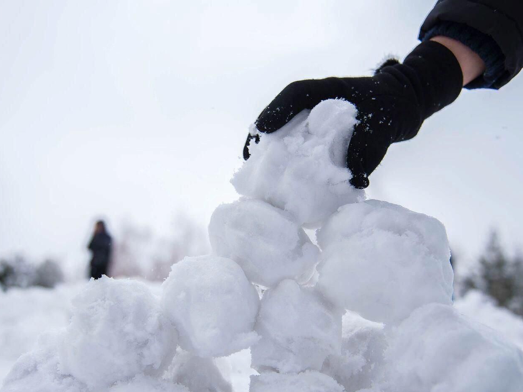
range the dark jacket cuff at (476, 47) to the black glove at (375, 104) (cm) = 15.6
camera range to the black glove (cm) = 51.1
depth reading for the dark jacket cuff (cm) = 56.9
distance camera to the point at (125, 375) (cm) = 44.3
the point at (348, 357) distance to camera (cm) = 49.3
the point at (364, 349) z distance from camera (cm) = 49.2
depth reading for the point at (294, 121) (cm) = 50.9
